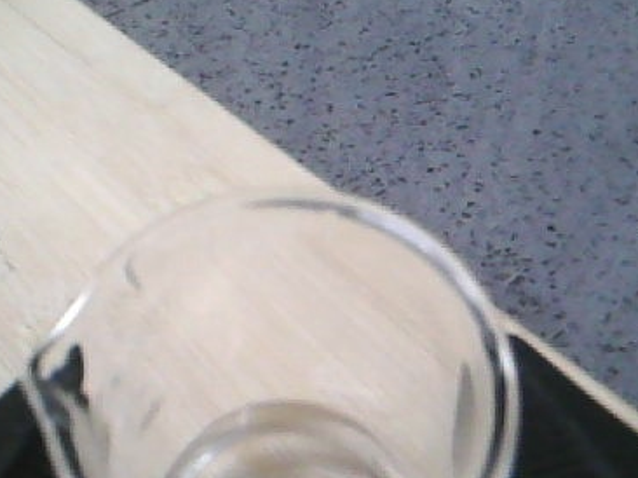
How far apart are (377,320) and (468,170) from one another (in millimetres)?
73

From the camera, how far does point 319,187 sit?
0.201 m

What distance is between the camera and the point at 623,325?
0.196 m

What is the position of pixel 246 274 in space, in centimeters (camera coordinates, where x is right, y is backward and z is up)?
(-1.5, -18.0, -0.7)

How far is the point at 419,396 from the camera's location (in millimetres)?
161

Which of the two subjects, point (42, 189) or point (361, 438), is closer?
point (361, 438)

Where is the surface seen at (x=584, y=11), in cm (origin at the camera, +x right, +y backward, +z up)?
(9.0, -28.9, 7.7)

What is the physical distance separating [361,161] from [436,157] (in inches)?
0.82

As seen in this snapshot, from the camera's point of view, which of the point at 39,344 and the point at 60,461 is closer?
the point at 60,461

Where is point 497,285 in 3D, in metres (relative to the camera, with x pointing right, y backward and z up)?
(0.042, -0.203, -0.011)

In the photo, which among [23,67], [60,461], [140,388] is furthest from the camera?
[23,67]

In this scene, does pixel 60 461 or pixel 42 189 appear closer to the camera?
pixel 60 461

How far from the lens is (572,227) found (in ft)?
0.713

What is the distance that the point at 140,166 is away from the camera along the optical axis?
0.204 m

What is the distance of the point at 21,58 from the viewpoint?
233 mm

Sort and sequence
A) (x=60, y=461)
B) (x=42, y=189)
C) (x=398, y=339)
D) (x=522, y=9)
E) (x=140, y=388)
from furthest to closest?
1. (x=522, y=9)
2. (x=42, y=189)
3. (x=398, y=339)
4. (x=140, y=388)
5. (x=60, y=461)

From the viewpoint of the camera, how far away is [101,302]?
0.120 metres

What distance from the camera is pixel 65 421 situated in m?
0.103

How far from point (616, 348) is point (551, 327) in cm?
1.4

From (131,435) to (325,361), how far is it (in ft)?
0.136

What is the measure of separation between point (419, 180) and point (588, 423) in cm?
13.9

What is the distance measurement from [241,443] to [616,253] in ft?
0.353

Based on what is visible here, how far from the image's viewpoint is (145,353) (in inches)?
5.87
